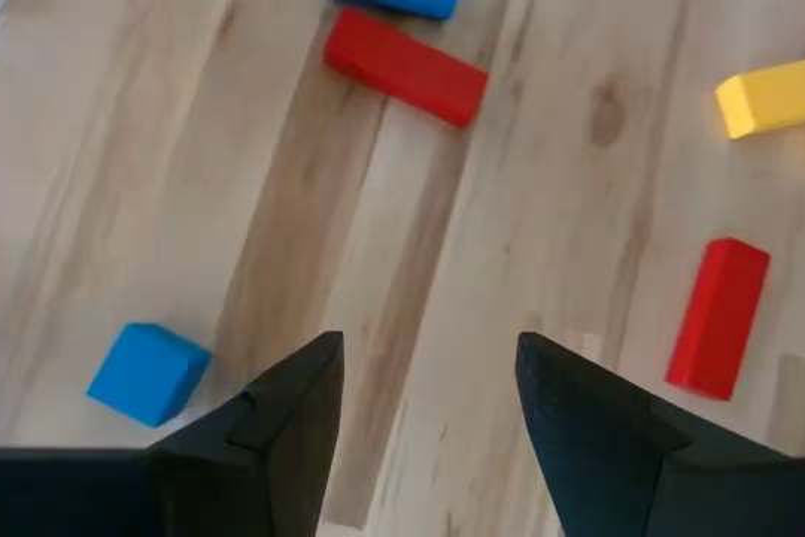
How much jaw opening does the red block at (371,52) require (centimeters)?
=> That'd be about 2.6 cm.
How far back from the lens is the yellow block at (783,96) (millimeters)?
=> Somewhere near 245 mm.
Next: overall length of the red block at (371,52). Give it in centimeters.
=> Looks like 7.7 cm.
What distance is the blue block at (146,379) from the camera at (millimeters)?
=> Depth: 183 mm.
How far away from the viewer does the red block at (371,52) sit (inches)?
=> It's about 8.8 in away.
